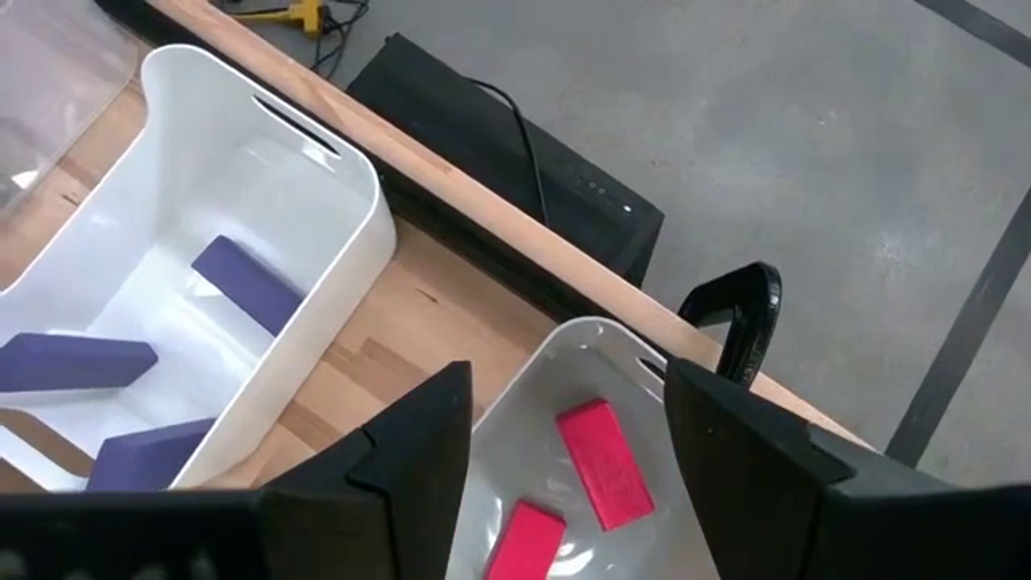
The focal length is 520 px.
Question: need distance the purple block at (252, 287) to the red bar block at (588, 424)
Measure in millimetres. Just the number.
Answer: 204

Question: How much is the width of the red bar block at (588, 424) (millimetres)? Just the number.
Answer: 29

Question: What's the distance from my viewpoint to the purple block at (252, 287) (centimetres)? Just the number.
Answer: 29.6

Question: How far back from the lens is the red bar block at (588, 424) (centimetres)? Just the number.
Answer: 27.7

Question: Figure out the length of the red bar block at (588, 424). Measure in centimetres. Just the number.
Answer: 6.3

